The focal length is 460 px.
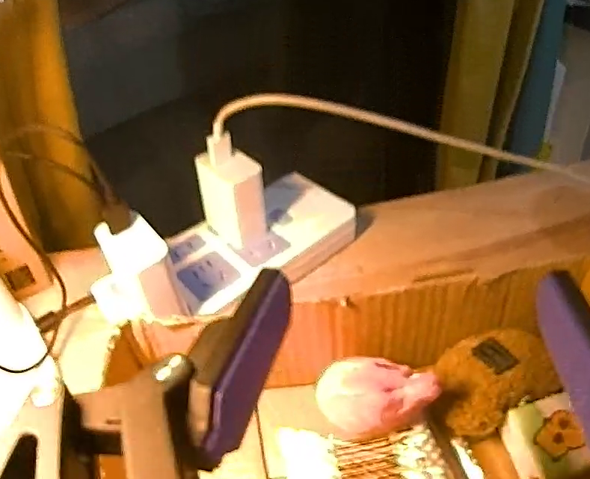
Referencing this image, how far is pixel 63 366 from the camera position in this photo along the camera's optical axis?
0.271 metres

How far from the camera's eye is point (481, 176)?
929 millimetres

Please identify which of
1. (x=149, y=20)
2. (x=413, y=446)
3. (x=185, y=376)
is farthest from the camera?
(x=149, y=20)

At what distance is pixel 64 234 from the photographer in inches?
16.12

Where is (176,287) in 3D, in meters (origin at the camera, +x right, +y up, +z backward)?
(-0.066, -0.027, -0.245)

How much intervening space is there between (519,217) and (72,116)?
395mm

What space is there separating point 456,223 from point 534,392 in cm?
18.2

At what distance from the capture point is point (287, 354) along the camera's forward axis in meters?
0.236

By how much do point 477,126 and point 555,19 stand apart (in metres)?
0.301

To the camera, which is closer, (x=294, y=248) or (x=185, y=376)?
(x=185, y=376)

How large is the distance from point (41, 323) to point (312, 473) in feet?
0.699

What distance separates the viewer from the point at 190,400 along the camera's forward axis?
85 mm

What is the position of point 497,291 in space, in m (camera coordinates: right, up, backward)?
(0.107, -0.031, -0.228)

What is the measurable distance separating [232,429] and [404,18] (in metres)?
0.899

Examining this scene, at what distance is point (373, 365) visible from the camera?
19.6 centimetres

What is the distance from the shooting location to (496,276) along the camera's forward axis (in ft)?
0.723

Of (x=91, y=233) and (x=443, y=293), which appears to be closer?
(x=443, y=293)

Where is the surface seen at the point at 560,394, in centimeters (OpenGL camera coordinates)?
(13.2, -8.8, -20.1)

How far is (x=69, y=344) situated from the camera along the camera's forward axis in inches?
11.19

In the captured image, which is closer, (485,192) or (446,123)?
(485,192)

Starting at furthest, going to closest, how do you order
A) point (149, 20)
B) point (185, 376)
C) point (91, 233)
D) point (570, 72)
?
point (570, 72)
point (149, 20)
point (91, 233)
point (185, 376)

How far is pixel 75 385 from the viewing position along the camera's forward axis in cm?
26.1

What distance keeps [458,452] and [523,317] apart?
92 mm
